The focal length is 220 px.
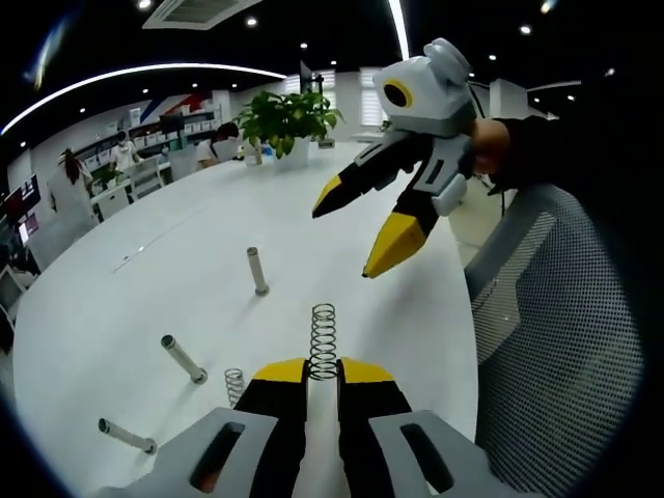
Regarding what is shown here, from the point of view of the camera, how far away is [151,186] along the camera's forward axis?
209.2cm

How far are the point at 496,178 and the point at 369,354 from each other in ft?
0.736

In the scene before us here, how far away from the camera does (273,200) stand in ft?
1.639

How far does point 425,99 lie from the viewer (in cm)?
11.5

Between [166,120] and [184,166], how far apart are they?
2.117 metres

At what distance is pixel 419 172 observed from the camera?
0.146m

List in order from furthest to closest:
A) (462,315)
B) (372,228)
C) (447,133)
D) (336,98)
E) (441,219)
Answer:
(336,98)
(441,219)
(372,228)
(462,315)
(447,133)

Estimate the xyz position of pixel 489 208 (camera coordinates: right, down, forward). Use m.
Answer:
(2.633, -0.811, 2.788)

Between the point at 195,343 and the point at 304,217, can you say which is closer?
the point at 195,343

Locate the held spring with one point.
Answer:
(324,336)

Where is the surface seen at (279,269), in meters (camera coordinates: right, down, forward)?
(-0.061, 0.015, 0.281)

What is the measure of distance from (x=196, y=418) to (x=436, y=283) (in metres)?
0.292

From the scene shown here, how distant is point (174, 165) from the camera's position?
1732 mm

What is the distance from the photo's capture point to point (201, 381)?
0.487 ft

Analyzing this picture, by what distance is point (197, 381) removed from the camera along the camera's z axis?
147 millimetres

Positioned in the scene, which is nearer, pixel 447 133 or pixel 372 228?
pixel 447 133

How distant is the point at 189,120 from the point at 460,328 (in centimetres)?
666.6

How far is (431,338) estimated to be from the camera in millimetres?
186
